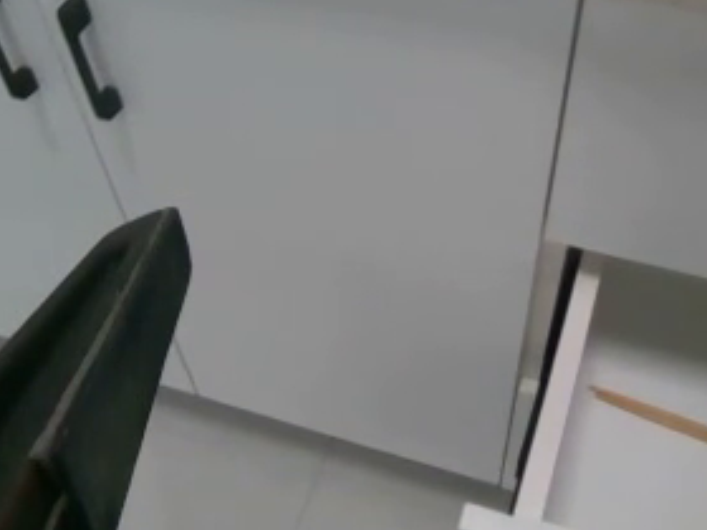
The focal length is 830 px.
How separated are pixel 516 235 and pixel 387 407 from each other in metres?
0.329

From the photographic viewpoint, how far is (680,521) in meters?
0.641

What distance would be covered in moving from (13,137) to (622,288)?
0.568 metres

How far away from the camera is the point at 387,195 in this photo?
24.99 inches

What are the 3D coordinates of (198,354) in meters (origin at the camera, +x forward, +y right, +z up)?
(0.934, -0.173, -0.098)

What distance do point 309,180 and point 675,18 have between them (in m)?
0.306

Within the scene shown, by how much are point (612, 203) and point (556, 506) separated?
254mm

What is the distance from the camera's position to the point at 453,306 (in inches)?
27.92

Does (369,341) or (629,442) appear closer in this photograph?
(629,442)

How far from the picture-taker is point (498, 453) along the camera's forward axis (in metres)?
0.876

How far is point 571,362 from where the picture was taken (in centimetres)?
58.3

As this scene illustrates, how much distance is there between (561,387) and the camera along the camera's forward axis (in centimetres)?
56.9

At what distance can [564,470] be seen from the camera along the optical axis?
0.670 metres

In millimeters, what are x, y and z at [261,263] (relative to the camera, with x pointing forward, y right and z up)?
(761, -85, 2)

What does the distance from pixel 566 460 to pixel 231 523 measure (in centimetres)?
50.7

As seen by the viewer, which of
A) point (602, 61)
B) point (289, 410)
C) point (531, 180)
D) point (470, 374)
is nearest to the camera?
point (602, 61)

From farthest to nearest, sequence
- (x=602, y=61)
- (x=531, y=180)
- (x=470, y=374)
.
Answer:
(x=470, y=374) > (x=531, y=180) > (x=602, y=61)

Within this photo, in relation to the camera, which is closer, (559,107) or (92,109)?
(559,107)

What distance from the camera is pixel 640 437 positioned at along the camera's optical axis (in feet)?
2.253

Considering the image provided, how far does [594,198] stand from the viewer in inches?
22.08

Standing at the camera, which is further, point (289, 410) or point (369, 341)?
point (289, 410)

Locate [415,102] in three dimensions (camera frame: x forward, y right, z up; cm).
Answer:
(55.4, 4.0, 11.0)

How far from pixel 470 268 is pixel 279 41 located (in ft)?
0.774
